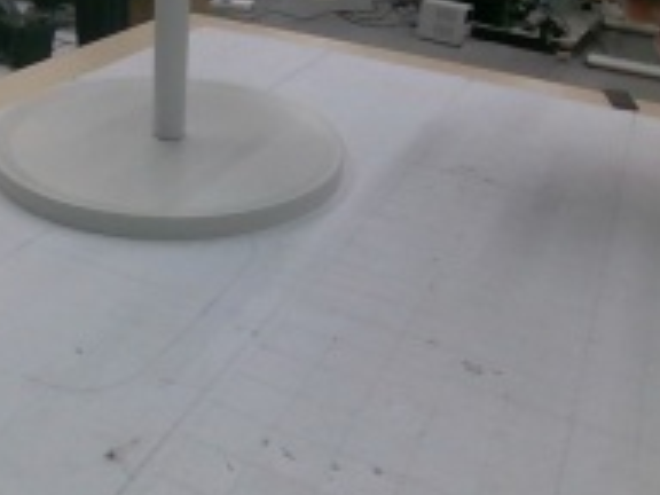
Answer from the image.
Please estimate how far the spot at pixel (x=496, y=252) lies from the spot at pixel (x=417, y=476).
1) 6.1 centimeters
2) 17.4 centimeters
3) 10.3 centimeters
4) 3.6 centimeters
2
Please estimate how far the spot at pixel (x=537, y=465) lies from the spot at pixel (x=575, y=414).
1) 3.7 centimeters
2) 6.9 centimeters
1
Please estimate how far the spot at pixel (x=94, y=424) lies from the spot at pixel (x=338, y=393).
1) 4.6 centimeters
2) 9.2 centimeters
2
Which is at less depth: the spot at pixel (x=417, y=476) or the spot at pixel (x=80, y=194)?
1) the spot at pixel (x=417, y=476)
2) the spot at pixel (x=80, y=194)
1
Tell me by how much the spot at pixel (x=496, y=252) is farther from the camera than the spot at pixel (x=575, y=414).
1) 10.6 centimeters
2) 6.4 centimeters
1
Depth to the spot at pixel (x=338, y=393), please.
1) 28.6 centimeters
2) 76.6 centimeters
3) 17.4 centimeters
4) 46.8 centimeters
1
